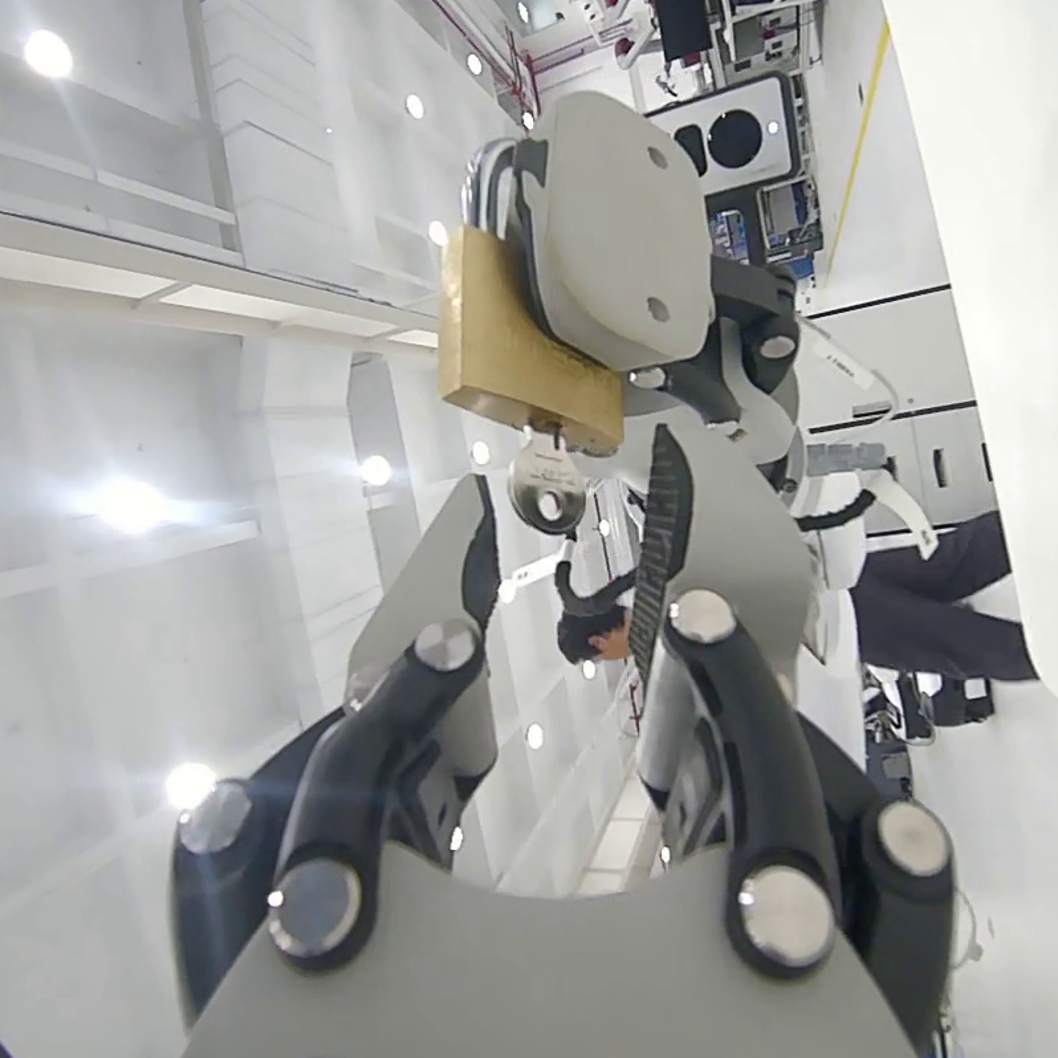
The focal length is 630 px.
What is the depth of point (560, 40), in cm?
571.2
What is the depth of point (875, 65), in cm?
296.2
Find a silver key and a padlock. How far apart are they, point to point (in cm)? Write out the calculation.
Silver key: pixel (550, 487), depth: about 12.7 cm
Padlock: pixel (505, 340), depth: about 11.6 cm
Gap across the image: about 2.9 cm
Depth gap = 12.7 - 11.6 = 1.1 cm
Total distance = sqrt(gap across the image^2 + depth gap^2) = sqrt(2.9^2 + 1.1^2) = 3.1 cm
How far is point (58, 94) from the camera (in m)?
2.938
